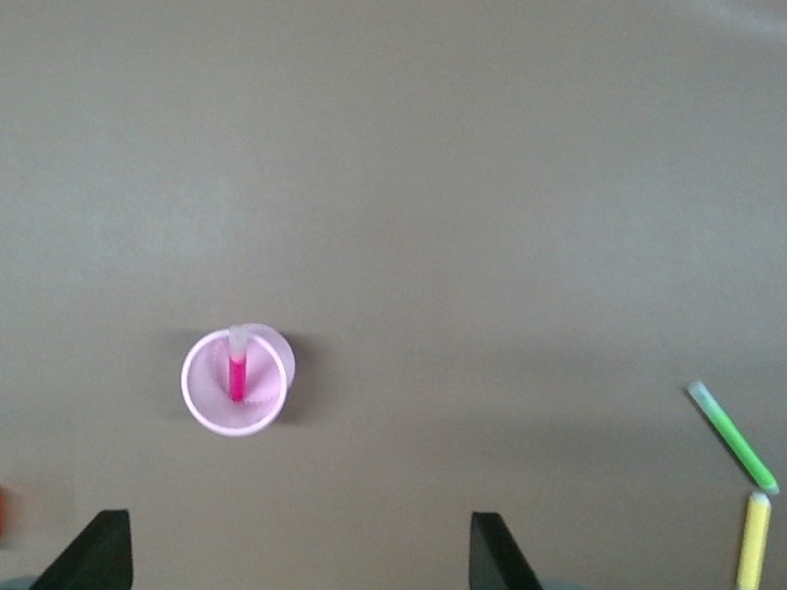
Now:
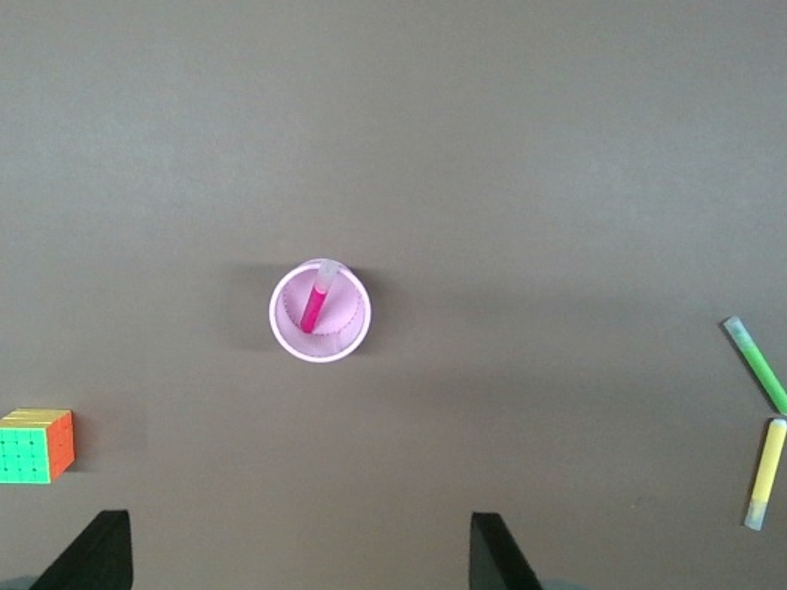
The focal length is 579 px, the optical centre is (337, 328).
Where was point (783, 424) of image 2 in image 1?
[763, 499]
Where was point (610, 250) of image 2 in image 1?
[557, 312]
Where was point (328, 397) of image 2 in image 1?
[262, 470]
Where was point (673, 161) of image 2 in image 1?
[617, 218]
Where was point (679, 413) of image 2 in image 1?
[646, 488]
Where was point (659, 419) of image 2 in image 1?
[625, 494]
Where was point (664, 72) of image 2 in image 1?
[600, 129]
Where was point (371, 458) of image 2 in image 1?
[310, 536]
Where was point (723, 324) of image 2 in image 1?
[687, 389]
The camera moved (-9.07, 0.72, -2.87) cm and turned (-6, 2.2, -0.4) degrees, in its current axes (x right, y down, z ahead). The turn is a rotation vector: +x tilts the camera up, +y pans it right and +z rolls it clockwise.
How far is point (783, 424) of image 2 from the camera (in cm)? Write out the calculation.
Match in image 1: (763, 499)
Lens distortion: small
Corrected for the turn = (763, 499) rotated by (6, -2.2, 0.4) degrees = (719, 434)
Shift in x = 719 - 783 = -64 px
Pixels from centre = 719 - 337 = 382 px
Depth = (focal length * move right - pixels from centre * move ahead) / shift = (579 * (-9.07) - 382 * (-2.87)) / (-64) = (-5251.53 - (-1096.34)) / (-64) = -4155.19 / (-64) = 64.9 cm
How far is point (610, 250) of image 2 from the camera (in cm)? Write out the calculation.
Match in image 1: (557, 312)
Lens distortion: small
Corrected for the turn = (557, 312) rotated by (6, -2.2, 0.4) degrees = (534, 253)
Shift in x = 534 - 610 = -76 px
Pixels from centre = 534 - 337 = 197 px
Depth = (focal length * move right - pixels from centre * move ahead) / shift = (579 * (-9.07) - 197 * (-2.87)) / (-76) = (-5251.53 - (-565.39)) / (-76) = -4686.14 / (-76) = 61.7 cm
